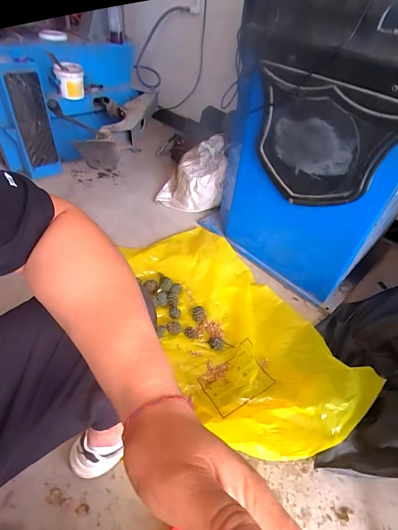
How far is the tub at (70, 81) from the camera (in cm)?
127.7
